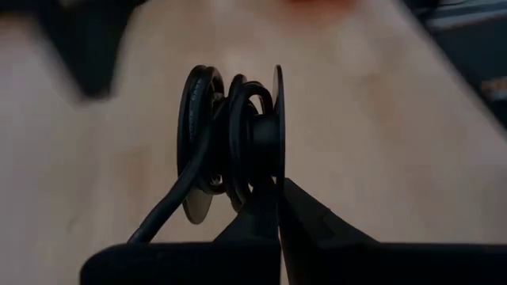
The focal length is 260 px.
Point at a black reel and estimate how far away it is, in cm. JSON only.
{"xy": [245, 159], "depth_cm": 10.8}
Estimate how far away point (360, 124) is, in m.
0.244
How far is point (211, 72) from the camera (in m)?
0.115
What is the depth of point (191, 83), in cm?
10.9
